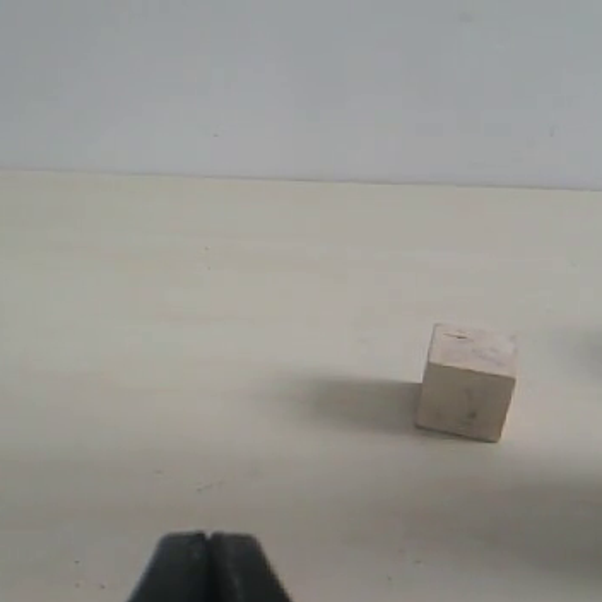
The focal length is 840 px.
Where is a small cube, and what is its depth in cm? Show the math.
Position in the image: (471, 371)
Edge pixels: (457, 435), (480, 330)
Span in pixels = √((480 − 457)² + (435 − 330)²) = 107 px
True span ≈ 5.3 cm
Depth = focal length × true span / span in pixels = 840 × 5.3 / 107 = 41.6 cm
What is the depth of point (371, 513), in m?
0.369
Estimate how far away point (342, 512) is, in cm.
36.9
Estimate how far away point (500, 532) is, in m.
0.361
